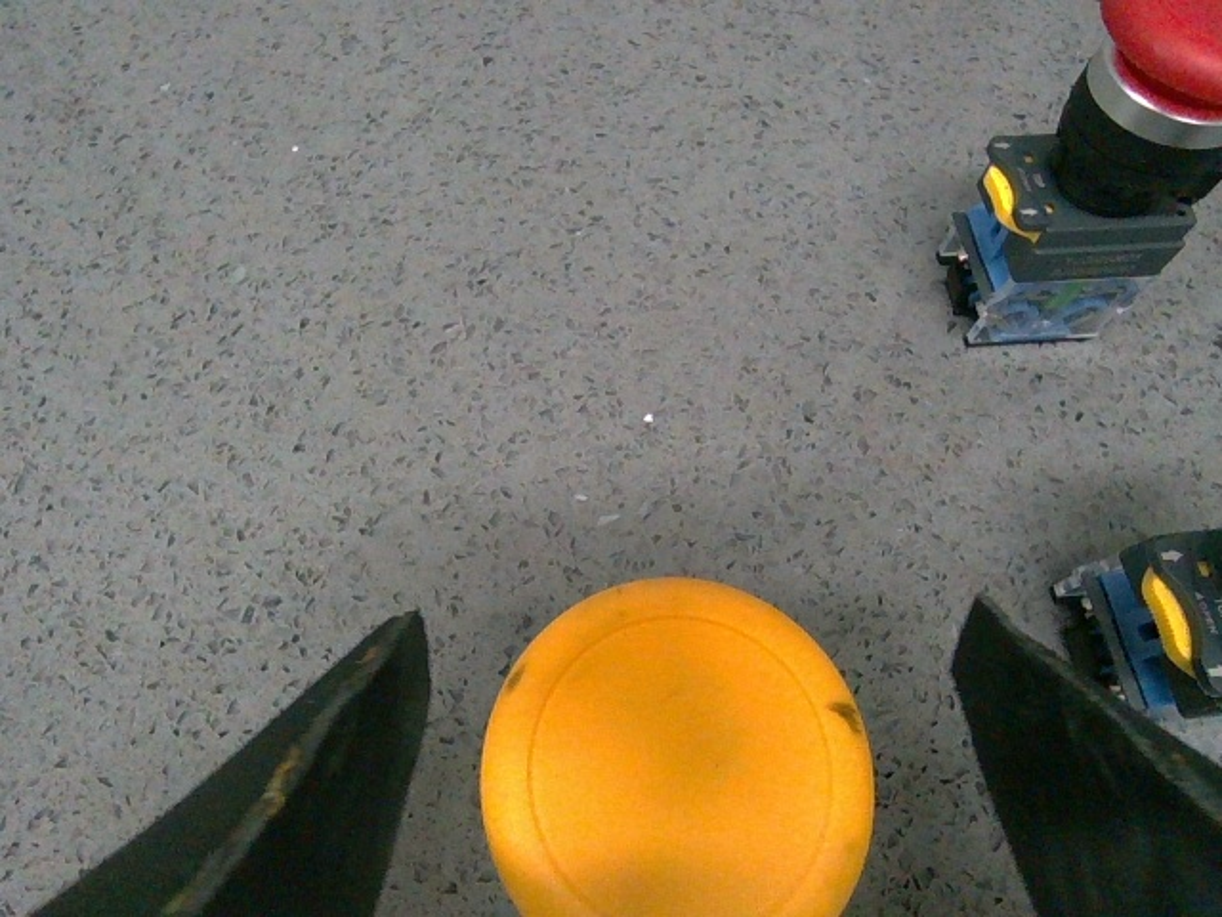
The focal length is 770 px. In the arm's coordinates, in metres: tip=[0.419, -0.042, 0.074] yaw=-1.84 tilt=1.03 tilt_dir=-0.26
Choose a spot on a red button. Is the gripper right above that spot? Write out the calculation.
Red button: at (1146, 136)
Spot straight below the gripper: (687, 608)
Error right in the image ≈ 0.081 m
Error up in the image ≈ 0.083 m
Image right, in the arm's axes = (cos(yaw), sin(yaw)) = (cos(-1.84), sin(-1.84)) = (-0.266, -0.964)
Image up, in the arm's axes = (-sin(yaw), cos(yaw)) = (0.964, -0.266)
Move = error right × image right + error up × image up = 0.081 × (-0.266, -0.964) + 0.083 × (0.964, -0.266) = (0.058, -0.100) m
New position = tip + move = (0.419, -0.042) + (0.058, -0.100) = (0.477, -0.142) m
Distance to move = √(0.058² + (-0.100)²) = 0.116 m
Lined up (within 0.02 m)? 0.116 ≥ 0.02, so no
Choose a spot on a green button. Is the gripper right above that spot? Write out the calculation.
Green button: at (1163, 623)
Spot straight below the gripper: (687, 608)
Error right in the image ≈ 0.077 m
Error up in the image ≈ 0.005 m
Image right, in the arm's axes = (cos(yaw), sin(yaw)) = (cos(-1.84), sin(-1.84)) = (-0.266, -0.964)
Image up, in the arm's axes = (-sin(yaw), cos(yaw)) = (0.964, -0.266)
Move = error right × image right + error up × image up = 0.077 × (-0.266, -0.964) + 0.005 × (0.964, -0.266) = (-0.016, -0.076) m
New position = tip + move = (0.419, -0.042) + (-0.016, -0.076) = (0.403, -0.118) m
Distance to move = √((-0.016)² + (-0.076)²) = 0.078 m
Lined up (within 0.02 m)? 0.078 ≥ 0.02, so no
